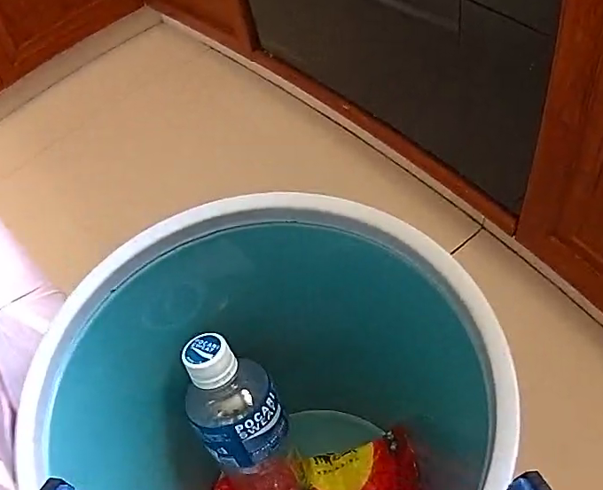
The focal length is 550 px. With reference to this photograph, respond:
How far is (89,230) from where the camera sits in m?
0.935

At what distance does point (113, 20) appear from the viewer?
1.276 metres

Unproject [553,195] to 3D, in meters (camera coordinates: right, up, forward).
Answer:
(0.287, 0.065, 0.578)

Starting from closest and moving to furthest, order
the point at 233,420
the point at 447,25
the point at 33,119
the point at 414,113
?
the point at 233,420 → the point at 447,25 → the point at 414,113 → the point at 33,119

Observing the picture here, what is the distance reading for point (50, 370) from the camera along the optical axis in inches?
9.86

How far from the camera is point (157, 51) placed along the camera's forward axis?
1286 millimetres

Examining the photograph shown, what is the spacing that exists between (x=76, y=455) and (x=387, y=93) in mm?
646

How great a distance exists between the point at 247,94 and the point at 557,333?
75.3cm

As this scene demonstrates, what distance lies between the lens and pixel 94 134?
1115 mm

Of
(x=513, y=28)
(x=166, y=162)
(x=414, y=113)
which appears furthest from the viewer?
(x=166, y=162)

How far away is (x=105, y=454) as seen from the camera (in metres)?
0.283

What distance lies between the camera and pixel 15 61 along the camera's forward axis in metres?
1.167

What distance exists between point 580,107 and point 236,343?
39.1 centimetres

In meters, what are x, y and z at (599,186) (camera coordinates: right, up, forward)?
(0.308, 0.071, 0.506)

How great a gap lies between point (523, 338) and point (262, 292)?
1.578 feet

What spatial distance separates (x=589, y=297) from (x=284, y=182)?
0.523 m

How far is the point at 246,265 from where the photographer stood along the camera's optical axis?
31.7cm

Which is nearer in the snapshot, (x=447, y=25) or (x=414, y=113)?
(x=447, y=25)

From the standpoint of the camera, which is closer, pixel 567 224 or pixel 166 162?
pixel 567 224

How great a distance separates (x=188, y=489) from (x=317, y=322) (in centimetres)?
17.0

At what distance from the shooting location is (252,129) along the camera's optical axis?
3.360 feet

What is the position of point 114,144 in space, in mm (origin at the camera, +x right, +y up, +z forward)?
(-383, 217, 1076)

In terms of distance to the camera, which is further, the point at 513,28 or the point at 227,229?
the point at 513,28
